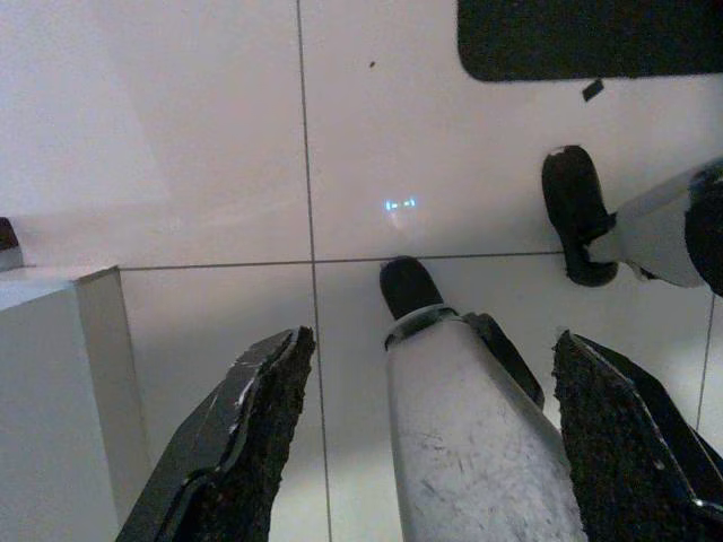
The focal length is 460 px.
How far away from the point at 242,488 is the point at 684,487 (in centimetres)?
6.7

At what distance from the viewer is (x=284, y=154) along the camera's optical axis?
620mm

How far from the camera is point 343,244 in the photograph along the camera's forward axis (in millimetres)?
642

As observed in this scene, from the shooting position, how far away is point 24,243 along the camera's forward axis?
2.104 ft

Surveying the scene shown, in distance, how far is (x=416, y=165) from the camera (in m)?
0.625

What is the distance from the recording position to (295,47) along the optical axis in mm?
601

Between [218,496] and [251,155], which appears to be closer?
[218,496]

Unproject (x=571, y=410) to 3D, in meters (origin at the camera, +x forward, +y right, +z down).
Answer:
(0.104, 0.046, 0.032)

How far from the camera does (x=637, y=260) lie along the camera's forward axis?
49.0 cm

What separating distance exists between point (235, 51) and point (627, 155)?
54.8 cm

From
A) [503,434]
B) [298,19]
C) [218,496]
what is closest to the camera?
[218,496]

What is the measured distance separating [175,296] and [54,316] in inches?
5.76

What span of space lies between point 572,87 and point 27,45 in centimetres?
72.2

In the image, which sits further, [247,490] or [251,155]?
[251,155]

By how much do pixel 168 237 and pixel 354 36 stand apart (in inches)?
14.53

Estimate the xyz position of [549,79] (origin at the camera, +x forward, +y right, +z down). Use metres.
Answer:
(0.607, 0.244, -0.253)

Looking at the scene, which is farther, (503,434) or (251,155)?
(251,155)

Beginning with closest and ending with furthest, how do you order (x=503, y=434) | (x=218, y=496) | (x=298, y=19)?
(x=218, y=496)
(x=503, y=434)
(x=298, y=19)

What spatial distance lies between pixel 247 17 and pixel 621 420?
25.73 inches

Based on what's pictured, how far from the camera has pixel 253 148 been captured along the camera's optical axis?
0.619 metres

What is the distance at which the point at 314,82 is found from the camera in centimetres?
60.7

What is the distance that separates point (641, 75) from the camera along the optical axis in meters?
0.615

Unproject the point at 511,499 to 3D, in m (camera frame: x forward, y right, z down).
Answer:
(0.125, 0.040, 0.063)
